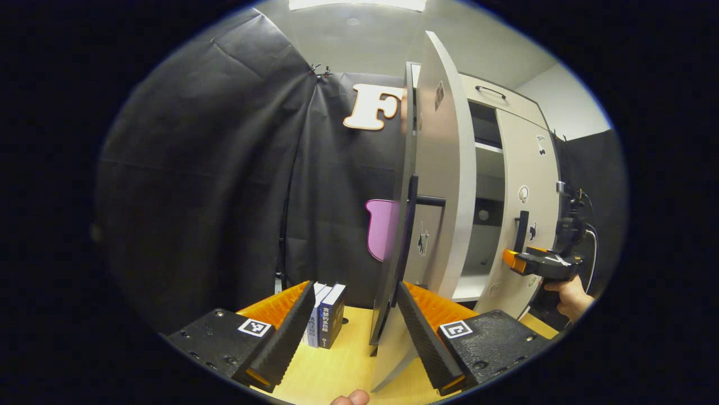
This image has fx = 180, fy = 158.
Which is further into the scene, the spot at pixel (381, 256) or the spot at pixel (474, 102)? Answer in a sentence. Of the spot at pixel (381, 256) and the spot at pixel (474, 102), the one farther from the camera is the spot at pixel (381, 256).
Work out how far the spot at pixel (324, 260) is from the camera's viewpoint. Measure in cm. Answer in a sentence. From the lens, the spot at pixel (324, 260) is about 66.6 cm away.
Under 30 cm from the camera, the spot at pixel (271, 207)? No
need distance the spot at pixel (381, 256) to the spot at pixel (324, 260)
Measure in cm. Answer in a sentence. The real-world distance between the spot at pixel (381, 256) and the spot at pixel (324, 260) is approximately 22.0 cm.
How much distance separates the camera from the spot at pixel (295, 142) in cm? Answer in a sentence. Measured from the camera, the spot at pixel (295, 142) is 60.2 cm away.
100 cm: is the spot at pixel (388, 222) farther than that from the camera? No
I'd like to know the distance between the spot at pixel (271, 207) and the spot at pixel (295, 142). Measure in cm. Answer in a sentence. Between the spot at pixel (271, 207) and the spot at pixel (295, 142), the distance is 28.5 cm.
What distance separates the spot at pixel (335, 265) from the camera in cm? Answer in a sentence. The camera sees the spot at pixel (335, 265) at a depth of 66.5 cm.
